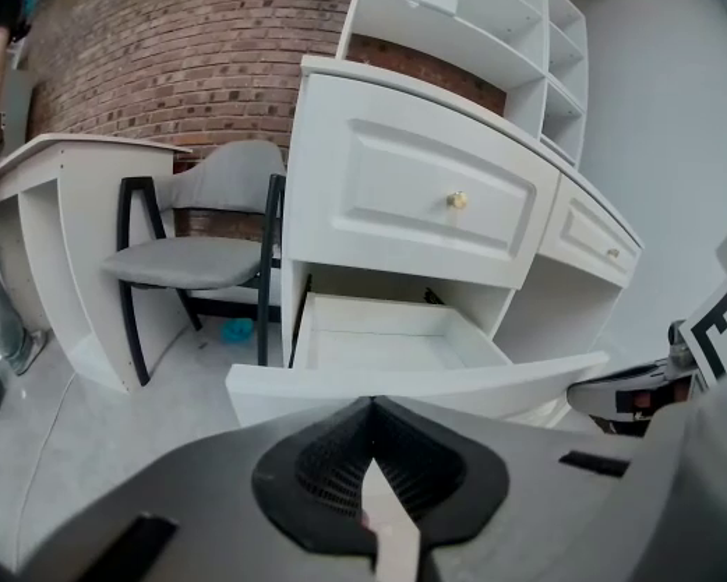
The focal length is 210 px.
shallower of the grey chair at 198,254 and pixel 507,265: Pixel 507,265.
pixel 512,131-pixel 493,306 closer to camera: Pixel 512,131.
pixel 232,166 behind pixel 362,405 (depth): 50.4 centimetres.
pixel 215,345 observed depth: 74.4 centimetres.
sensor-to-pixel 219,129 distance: 62.1 centimetres.
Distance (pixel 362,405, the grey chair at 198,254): 54.1 centimetres.
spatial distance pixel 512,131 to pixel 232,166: 79.5 centimetres.
